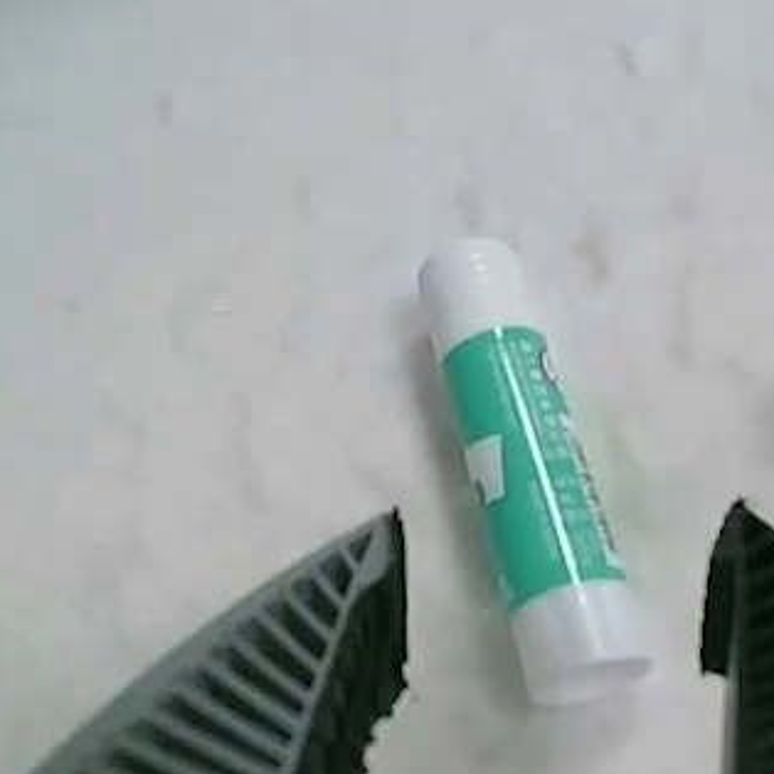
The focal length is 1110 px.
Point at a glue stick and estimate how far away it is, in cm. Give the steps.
Position in the image: (531, 467)
Endpoints: (469, 237), (596, 696)
Span in pixels = √((596 − 469)² + (696 − 237)²) = 476 px
True span ≈ 8.9 cm
Depth = focal length × true span ÷ span in pixels = 1110 × 8.9 ÷ 476 = 20.8 cm
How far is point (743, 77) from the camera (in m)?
0.236
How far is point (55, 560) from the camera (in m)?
0.229
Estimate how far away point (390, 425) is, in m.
0.221
